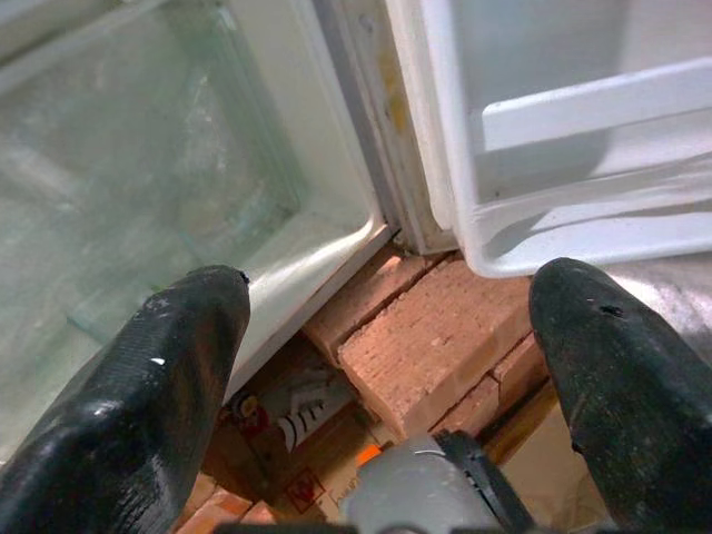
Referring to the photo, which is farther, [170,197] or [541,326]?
[170,197]

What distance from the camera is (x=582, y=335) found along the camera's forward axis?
0.08 meters

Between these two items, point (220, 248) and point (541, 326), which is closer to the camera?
point (541, 326)

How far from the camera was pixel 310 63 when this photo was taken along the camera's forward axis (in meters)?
0.33

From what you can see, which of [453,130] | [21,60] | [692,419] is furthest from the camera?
[21,60]

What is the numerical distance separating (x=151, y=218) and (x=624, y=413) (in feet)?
1.29

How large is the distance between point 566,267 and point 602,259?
0.732 feet

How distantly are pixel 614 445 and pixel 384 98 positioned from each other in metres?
0.28

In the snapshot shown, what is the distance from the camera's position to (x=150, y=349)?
2.48 inches

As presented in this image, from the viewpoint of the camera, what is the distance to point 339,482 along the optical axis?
0.55 m

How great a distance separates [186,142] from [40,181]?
11.1 cm

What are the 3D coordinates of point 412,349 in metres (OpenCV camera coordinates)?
(0.047, 0.074, 0.408)

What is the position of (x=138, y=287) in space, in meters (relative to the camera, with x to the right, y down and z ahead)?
(-0.200, 0.017, 0.403)

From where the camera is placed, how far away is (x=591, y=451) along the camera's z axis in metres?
0.08

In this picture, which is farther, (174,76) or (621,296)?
(174,76)

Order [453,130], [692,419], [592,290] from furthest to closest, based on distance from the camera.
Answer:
[453,130] > [592,290] > [692,419]

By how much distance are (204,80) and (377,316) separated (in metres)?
0.26

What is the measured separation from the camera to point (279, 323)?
0.41 metres

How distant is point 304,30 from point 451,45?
0.493 feet

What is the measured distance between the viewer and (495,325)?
0.40 metres

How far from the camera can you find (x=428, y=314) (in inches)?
16.73

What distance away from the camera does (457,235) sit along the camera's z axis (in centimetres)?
29.2

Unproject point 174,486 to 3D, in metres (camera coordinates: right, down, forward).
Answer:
(-0.029, 0.033, 0.068)
